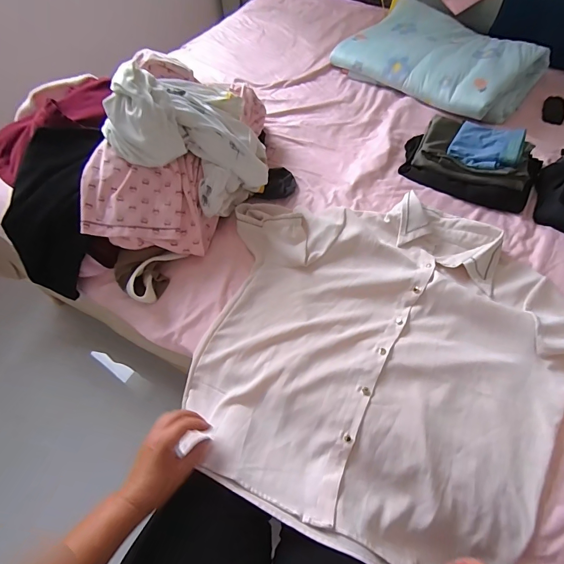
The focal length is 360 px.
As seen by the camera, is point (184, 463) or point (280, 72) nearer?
point (184, 463)

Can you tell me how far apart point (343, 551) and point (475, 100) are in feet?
3.31

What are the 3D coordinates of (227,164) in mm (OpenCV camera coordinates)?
(-104, -225, 679)

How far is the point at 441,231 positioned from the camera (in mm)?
728

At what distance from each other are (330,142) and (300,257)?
0.39 meters

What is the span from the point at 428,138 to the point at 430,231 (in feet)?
0.90

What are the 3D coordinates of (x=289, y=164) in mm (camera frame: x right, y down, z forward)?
(19, -284, 859)

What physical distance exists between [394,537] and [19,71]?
1.80 meters

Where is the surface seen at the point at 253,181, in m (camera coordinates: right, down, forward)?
(-0.057, -0.206, 0.726)

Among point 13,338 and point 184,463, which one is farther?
point 13,338

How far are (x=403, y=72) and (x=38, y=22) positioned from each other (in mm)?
1324

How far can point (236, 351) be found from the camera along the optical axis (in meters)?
0.59

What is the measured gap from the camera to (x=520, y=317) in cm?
60.0

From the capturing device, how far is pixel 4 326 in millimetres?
1179

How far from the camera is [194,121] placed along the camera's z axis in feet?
2.05

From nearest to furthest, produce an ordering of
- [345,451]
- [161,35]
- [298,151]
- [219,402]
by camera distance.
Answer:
[345,451]
[219,402]
[298,151]
[161,35]

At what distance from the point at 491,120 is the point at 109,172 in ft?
3.09

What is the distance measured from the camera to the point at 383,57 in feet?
3.36

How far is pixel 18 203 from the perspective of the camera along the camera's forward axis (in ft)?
2.10

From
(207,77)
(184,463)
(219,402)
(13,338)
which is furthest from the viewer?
(13,338)

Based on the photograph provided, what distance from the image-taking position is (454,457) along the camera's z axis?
20.02 inches

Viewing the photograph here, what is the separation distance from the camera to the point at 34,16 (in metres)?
1.28

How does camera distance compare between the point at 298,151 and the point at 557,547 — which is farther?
the point at 298,151
